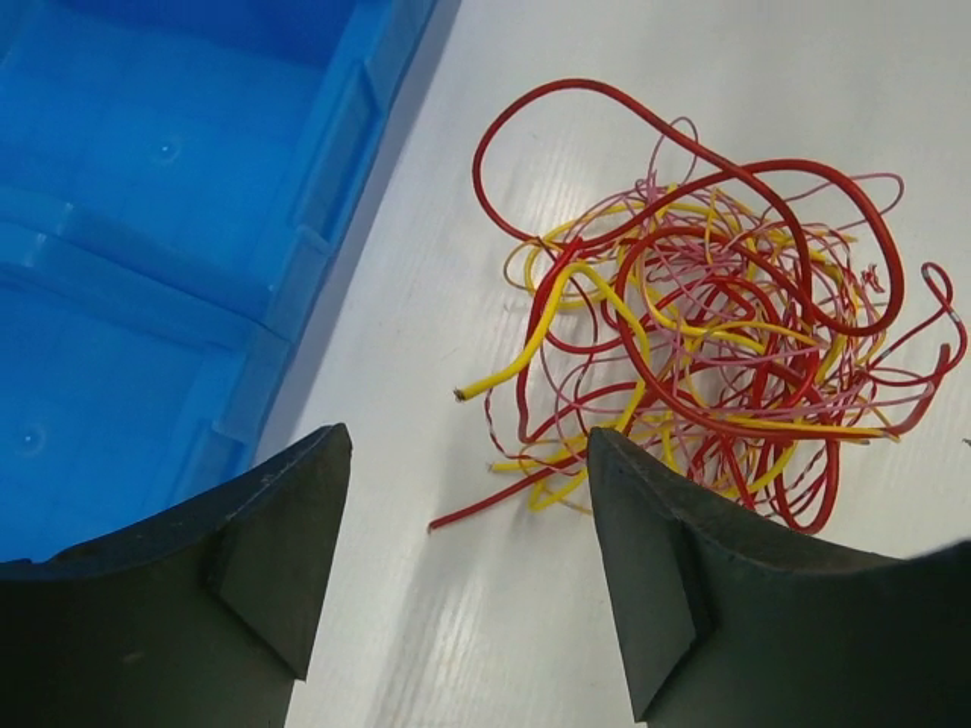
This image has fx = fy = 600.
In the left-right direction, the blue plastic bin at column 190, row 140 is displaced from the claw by 143 mm left.
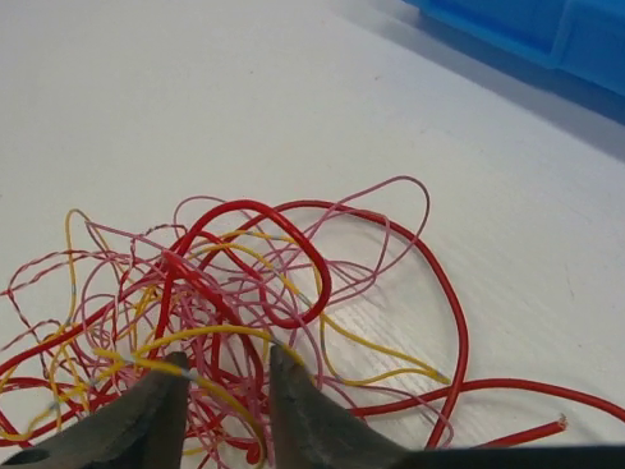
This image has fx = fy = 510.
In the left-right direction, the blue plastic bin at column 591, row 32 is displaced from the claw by 127 mm right.
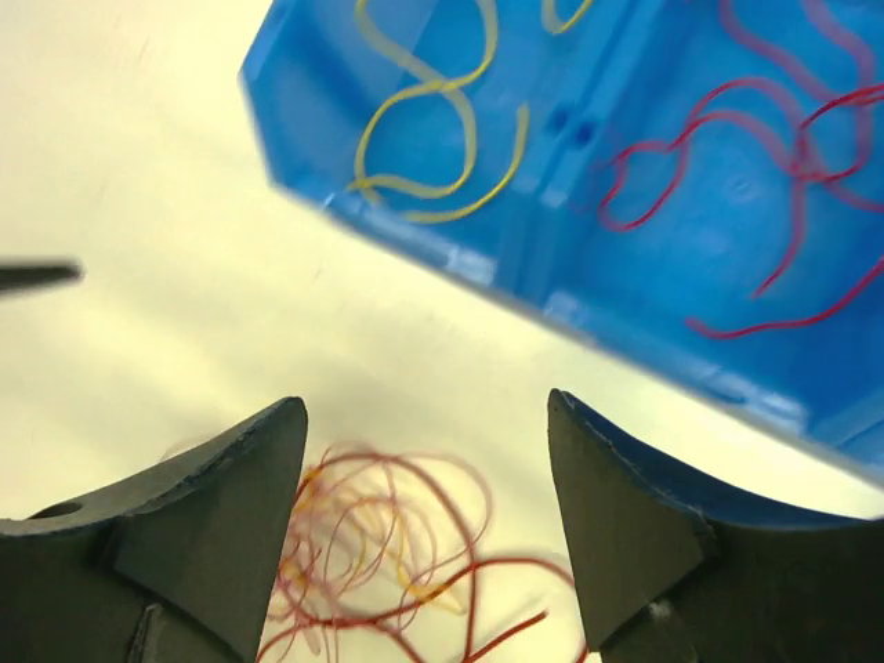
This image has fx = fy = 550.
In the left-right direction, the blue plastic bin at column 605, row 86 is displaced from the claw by 68 mm right.
